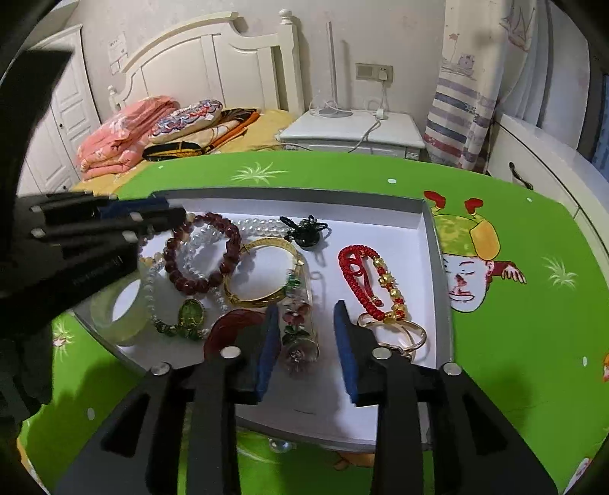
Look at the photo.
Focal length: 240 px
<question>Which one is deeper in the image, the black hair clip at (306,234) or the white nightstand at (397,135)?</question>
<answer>the white nightstand</answer>
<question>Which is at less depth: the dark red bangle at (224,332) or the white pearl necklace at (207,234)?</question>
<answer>the dark red bangle</answer>
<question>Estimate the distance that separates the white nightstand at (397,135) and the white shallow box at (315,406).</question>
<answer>0.854 m</answer>
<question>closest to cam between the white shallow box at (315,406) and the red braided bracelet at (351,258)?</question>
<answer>the white shallow box</answer>
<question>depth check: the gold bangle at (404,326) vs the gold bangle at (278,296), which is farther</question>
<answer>the gold bangle at (278,296)</answer>
